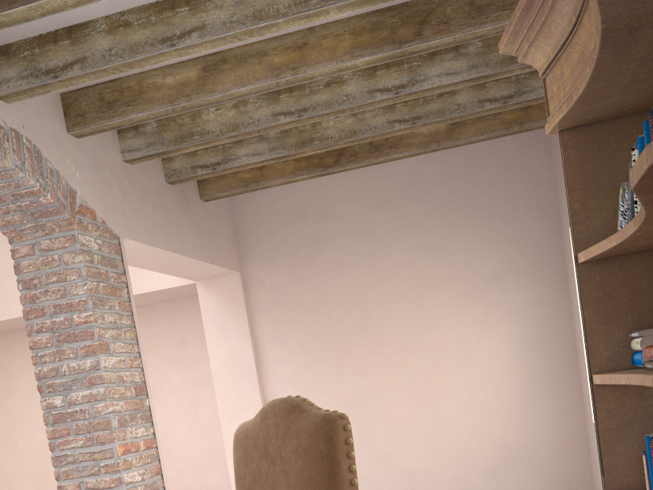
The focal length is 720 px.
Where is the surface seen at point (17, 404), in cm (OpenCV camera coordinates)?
(-309, 157, 726)

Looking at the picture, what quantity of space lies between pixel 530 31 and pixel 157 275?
4.99 m

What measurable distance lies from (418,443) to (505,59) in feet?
9.43

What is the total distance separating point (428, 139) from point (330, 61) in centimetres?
163

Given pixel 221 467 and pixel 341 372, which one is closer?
pixel 341 372

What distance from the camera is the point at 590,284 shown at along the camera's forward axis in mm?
1700

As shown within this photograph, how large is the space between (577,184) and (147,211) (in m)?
3.40

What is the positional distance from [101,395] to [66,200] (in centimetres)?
98

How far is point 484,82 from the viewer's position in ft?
15.2

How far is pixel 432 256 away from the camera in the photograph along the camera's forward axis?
5.75 meters

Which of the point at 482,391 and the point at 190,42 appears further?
the point at 482,391

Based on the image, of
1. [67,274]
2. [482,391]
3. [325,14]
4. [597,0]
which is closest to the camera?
[597,0]

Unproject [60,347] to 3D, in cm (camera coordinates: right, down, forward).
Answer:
(-138, 53, 383)

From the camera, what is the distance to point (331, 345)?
5.85m

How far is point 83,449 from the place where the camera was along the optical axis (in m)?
3.73

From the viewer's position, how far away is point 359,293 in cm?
586

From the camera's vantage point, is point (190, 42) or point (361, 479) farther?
point (361, 479)

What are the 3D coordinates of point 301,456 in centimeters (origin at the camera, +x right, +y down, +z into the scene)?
(-6, 50, 170)

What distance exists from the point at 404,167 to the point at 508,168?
2.59 feet

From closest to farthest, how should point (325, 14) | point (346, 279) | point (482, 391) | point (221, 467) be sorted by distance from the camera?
1. point (325, 14)
2. point (482, 391)
3. point (346, 279)
4. point (221, 467)

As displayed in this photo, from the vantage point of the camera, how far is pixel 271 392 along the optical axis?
19.4ft

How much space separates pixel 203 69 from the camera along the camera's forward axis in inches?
153

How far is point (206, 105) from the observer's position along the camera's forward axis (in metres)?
3.96
